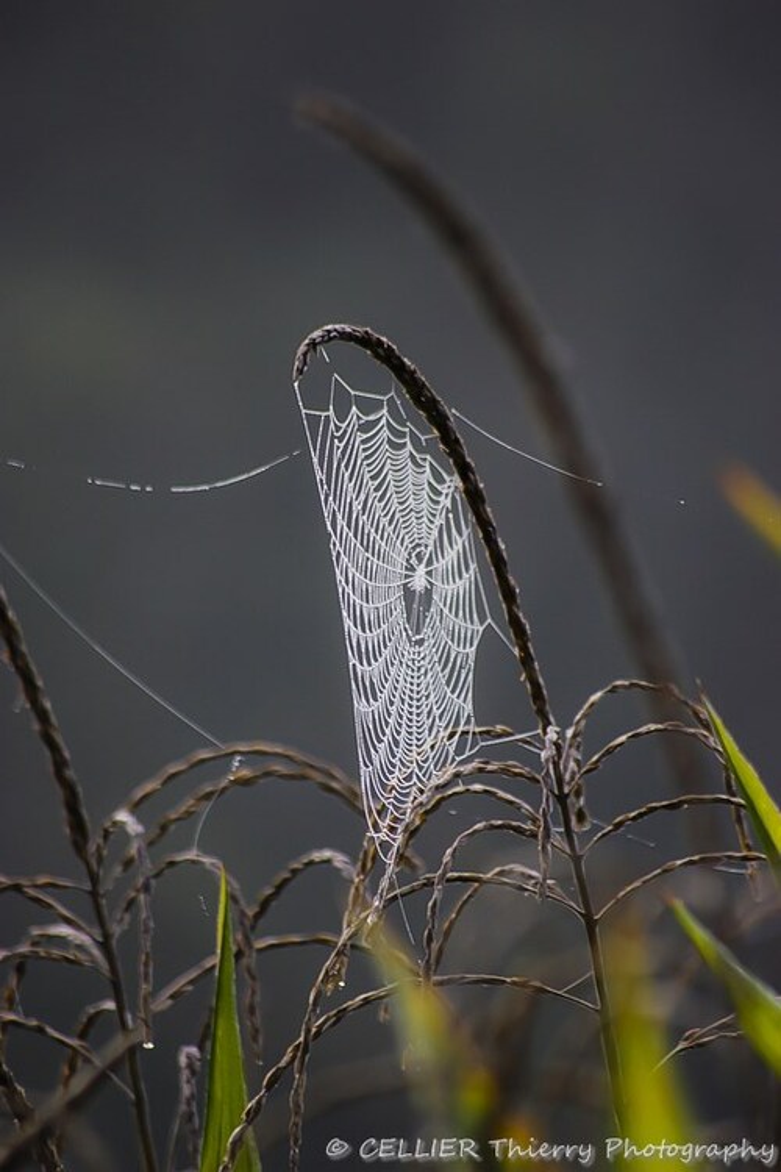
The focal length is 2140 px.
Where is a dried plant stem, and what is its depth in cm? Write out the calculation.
Location: (536, 382)
Opposite edges: (325, 96), (700, 785)
Size in the image = √((700 − 325)² + (785 − 96)²) = 784 px
Physical size ≈ 38.0 cm
Distance from the camera = focal length × physical size / size in the image = 2140 × 38.0 / 784 = 103.7 cm
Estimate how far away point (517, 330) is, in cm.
103.5
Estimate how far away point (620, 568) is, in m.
0.997
